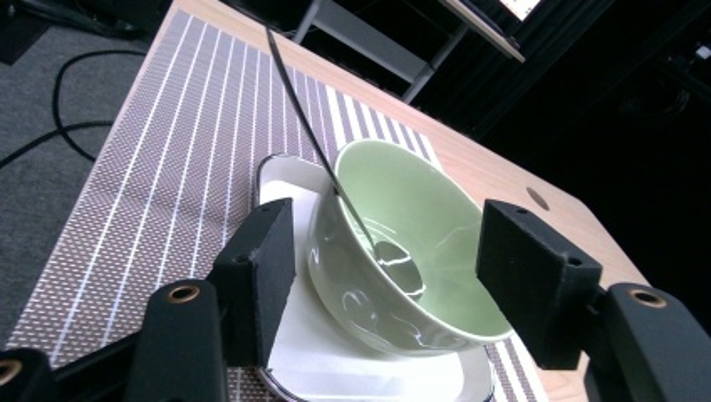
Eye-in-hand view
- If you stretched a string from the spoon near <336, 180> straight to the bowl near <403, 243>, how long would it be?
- Just about 106 mm.
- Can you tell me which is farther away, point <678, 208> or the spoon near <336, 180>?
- It's point <678, 208>.
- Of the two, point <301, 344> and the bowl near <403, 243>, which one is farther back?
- I think the bowl near <403, 243>.
